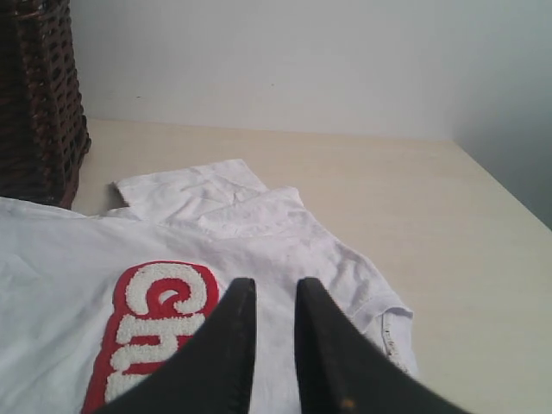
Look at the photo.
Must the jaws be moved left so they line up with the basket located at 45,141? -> yes
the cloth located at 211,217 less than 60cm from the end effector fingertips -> yes
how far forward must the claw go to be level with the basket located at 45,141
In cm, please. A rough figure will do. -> 28cm
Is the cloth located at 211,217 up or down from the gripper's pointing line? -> down
